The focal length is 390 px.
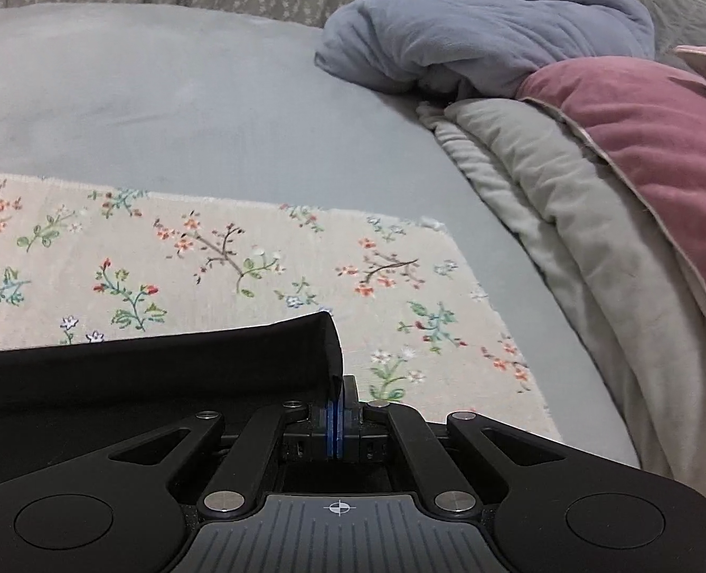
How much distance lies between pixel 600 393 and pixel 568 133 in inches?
9.53

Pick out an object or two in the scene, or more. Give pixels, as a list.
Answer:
- grey-blue blanket (481, 36)

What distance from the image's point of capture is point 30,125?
0.281 m

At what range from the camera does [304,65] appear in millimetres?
640

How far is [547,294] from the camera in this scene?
30.2 cm

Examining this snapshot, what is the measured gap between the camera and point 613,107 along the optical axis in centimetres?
27.6

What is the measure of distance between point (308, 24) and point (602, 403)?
1.934 m

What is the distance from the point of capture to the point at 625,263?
9.23 inches

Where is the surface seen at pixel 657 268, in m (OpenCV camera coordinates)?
(0.209, -0.013, 0.211)

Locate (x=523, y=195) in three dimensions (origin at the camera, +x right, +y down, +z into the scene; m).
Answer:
(0.164, -0.088, 0.348)

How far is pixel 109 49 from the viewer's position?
18.14 inches

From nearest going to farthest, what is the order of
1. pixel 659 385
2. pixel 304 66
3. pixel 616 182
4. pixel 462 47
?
pixel 659 385
pixel 616 182
pixel 462 47
pixel 304 66

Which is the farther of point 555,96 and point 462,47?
point 462,47

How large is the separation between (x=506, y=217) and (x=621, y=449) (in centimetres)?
23.7

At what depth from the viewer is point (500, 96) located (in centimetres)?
44.6

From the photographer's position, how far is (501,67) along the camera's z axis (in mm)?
444

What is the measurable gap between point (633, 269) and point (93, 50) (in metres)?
0.747

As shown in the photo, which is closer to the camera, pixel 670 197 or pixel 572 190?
pixel 670 197
